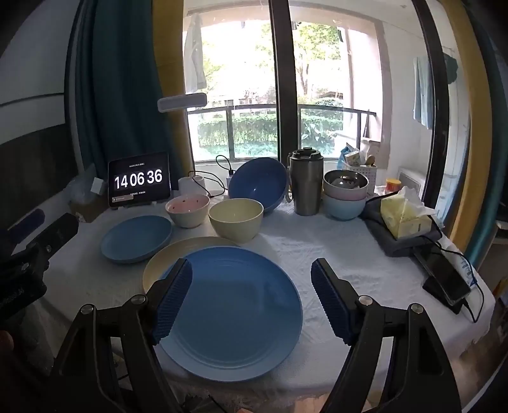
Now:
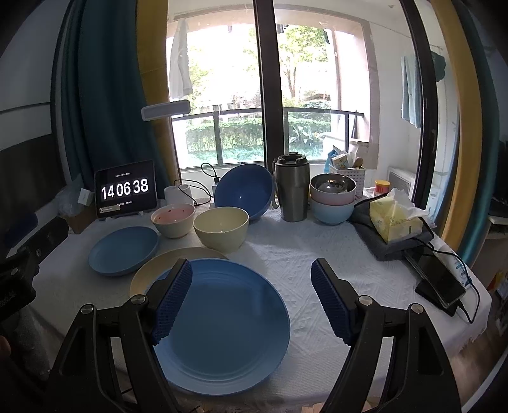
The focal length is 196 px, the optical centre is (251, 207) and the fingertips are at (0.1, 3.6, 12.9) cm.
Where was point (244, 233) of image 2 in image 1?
[258, 225]
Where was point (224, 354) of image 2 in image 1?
[236, 341]
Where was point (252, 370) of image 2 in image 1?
[262, 359]
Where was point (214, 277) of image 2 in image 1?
[229, 265]
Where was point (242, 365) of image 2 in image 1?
[253, 352]
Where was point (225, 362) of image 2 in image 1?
[237, 348]
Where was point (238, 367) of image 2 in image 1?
[250, 354]
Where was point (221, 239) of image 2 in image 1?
[235, 228]
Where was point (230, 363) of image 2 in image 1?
[242, 350]
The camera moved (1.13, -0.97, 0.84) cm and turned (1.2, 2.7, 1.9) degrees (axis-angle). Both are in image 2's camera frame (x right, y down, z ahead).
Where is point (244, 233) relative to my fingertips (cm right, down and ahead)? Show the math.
Same point in image 1: (258, 225)
Lens distortion: small
Corrected for the turn = (258, 225) rotated by (-1.2, -2.7, -1.9) degrees = (249, 229)
Shift in x = 249 - 244 = 5 px, too small to triangulate
Depth by eye: about 39.0 cm
Right of the camera = (x - centre x) * depth / focal length = (244 - 251) * 39.0 / 196 = -1.4 cm
Down from the camera = (y - centre y) * depth / focal length = (233 - 207) * 39.0 / 196 = 5.2 cm
From the fingertips = (right, down, depth) - fingertips = (-1.4, 5.2, 39.0) - (0.1, 3.6, 12.9) = (-1.5, 1.6, 26.1) cm
If I closed now, would that point be between the fingertips? no
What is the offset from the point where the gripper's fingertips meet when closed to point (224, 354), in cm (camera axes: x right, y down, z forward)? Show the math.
Same point in image 1: (236, 341)
Lens distortion: too large to triangulate
Depth by eye: about 19.0 cm
Right of the camera: about -3.3 cm
Down from the camera: about 18.1 cm
From the fingertips = (right, down, depth) - fingertips = (-3.3, 18.1, 19.0) - (0.1, 3.6, 12.9) = (-3.4, 14.5, 6.1) cm
If I closed now, would that point be between the fingertips? no
